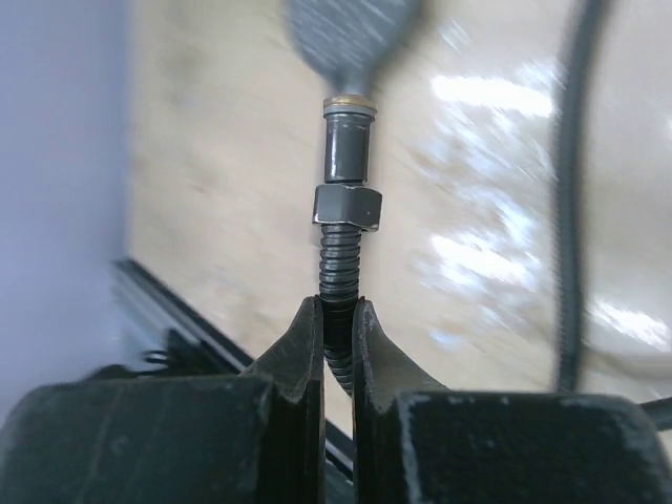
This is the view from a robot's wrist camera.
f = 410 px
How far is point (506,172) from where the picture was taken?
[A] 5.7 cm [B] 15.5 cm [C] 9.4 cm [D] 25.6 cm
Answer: D
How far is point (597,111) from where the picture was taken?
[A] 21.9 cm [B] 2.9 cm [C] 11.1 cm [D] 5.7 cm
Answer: A
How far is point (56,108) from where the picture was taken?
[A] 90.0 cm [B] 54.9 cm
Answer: B
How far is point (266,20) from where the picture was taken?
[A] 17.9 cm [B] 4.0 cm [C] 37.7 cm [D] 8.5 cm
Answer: C
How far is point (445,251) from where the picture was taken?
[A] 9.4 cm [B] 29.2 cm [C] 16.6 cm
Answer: B
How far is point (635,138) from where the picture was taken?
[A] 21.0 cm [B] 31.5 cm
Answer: A
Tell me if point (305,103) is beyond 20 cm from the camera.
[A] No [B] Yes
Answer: B
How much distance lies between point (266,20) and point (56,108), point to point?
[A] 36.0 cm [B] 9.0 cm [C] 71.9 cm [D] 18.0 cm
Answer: A
